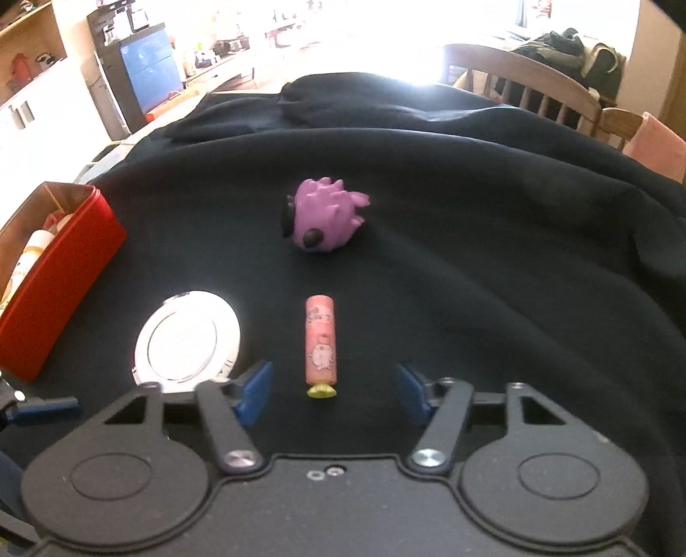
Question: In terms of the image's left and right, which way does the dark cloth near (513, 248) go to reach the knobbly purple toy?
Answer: left

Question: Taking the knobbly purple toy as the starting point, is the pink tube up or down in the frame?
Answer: down

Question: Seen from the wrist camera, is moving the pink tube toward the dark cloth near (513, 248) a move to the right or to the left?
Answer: right

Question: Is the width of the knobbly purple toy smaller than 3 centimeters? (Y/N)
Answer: N

